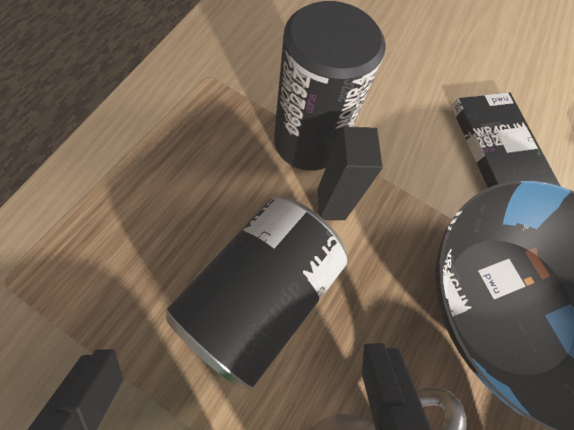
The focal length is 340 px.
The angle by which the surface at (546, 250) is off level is 48°.
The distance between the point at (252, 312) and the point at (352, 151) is 12 centimetres.
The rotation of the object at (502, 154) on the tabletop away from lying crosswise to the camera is 79°.
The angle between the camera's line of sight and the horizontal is 68°.
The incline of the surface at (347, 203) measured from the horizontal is 90°.
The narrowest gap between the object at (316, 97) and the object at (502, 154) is 13 centimetres.
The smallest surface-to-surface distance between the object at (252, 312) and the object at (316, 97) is 5 centimetres.
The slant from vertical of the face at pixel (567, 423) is 25°.
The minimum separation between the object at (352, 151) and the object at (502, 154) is 14 centimetres.
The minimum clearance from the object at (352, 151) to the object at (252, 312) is 3 centimetres.
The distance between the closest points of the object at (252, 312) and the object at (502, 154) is 17 centimetres.
